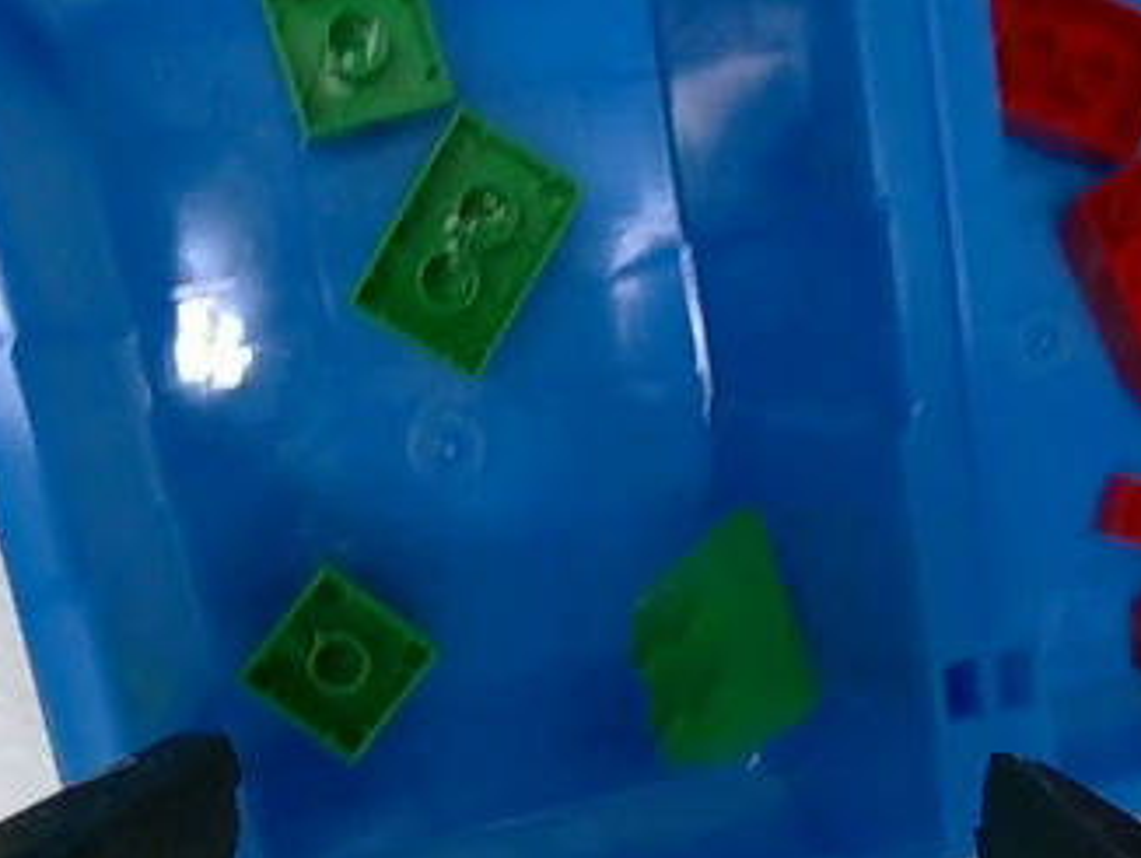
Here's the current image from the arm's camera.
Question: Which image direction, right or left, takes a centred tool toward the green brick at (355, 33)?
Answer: Left.

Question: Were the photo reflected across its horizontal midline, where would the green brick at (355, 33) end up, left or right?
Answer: Left.

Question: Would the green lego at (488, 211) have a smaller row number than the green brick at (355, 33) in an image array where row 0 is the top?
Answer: No.

